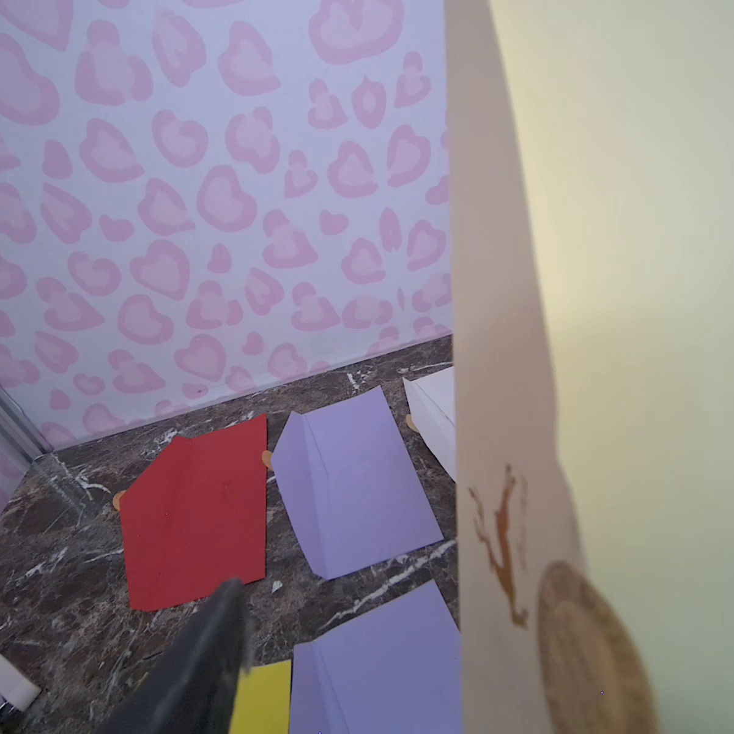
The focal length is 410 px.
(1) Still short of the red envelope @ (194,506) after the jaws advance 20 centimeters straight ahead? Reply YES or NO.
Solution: YES
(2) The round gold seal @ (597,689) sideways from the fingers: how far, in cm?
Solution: 3.9 centimeters to the right
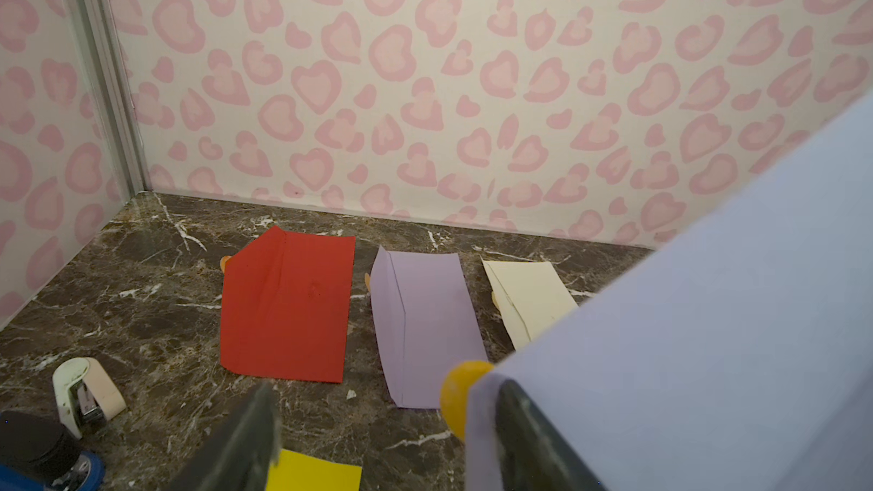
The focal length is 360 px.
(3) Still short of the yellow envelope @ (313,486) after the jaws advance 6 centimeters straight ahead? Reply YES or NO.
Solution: YES
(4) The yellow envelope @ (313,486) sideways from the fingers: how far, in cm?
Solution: 5.7 centimeters to the left
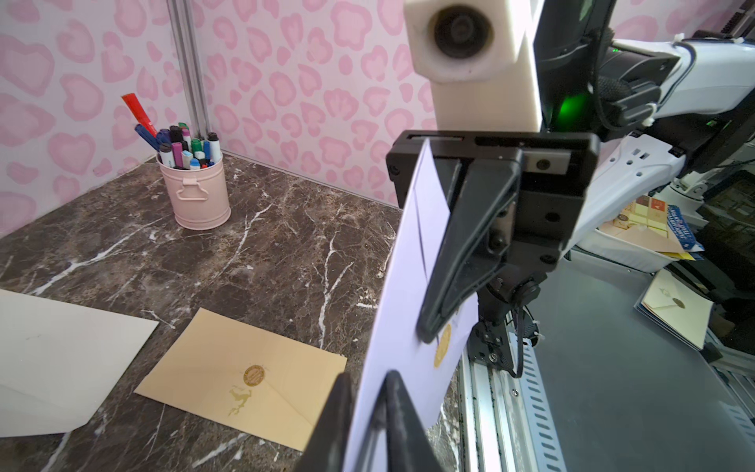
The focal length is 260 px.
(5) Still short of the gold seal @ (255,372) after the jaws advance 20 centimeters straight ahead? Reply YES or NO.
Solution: NO
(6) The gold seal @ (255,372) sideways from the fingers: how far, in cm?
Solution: 14.4 centimeters to the left
